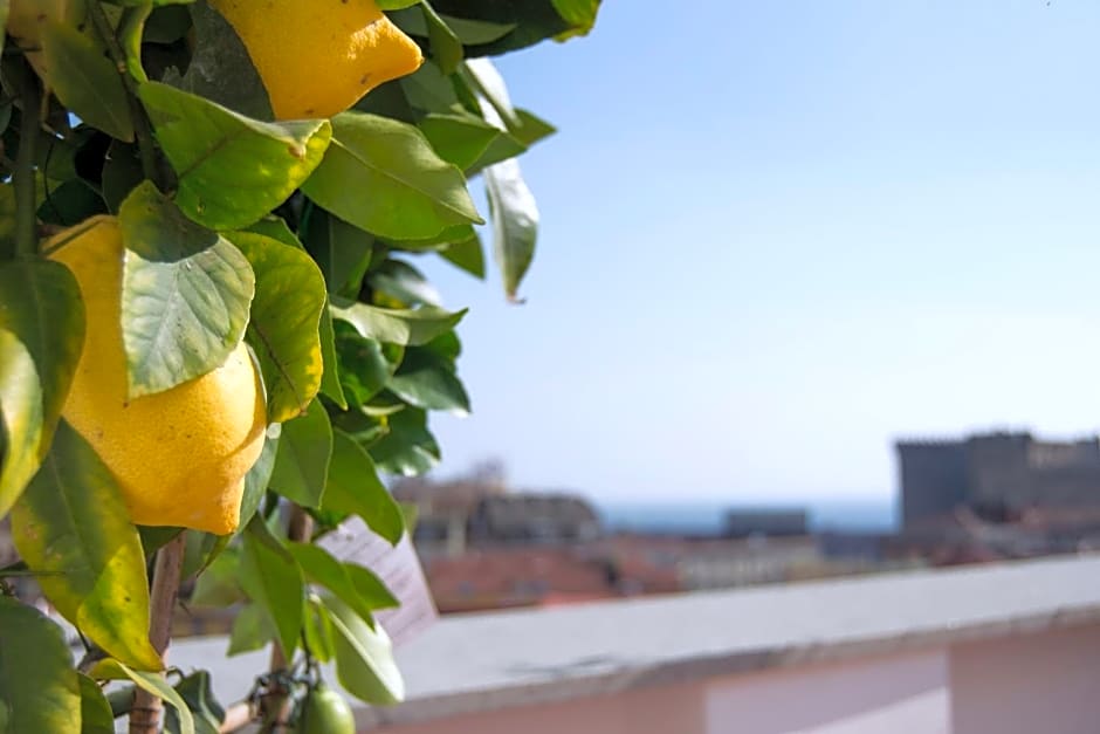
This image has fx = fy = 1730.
Prompt: Guess the length of the ripe lemon at pixel (160, 427). I need it in centimeters. Leave out the unit.
Response: 9.6

Prompt: How far would I have to move to get from the thin twig at pixel (26, 163) to the green leaf at pixel (87, 550) in a straight line in centimeters? Leave out the unit.
Response: 11.2

Prompt: Please tell me the depth of the ripe lemon at pixel (160, 427) as seen from the camera. I need it in centimeters. Leave out the unit.
Response: 48.2

